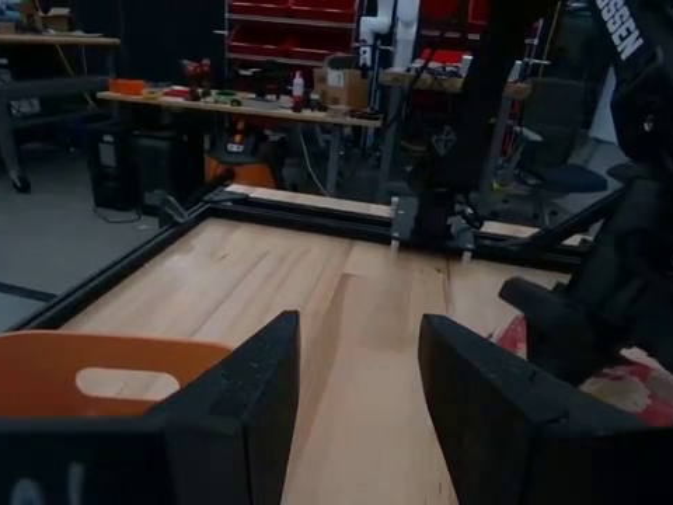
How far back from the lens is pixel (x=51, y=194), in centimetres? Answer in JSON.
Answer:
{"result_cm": 314.9}
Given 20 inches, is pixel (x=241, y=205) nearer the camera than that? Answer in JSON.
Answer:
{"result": false}
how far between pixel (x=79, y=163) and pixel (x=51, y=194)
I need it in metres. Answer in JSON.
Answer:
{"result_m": 0.798}
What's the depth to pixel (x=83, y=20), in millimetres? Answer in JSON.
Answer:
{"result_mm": 3946}
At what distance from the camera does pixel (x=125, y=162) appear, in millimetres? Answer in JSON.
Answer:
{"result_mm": 2866}
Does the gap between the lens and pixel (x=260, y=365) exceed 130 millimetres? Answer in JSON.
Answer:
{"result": false}
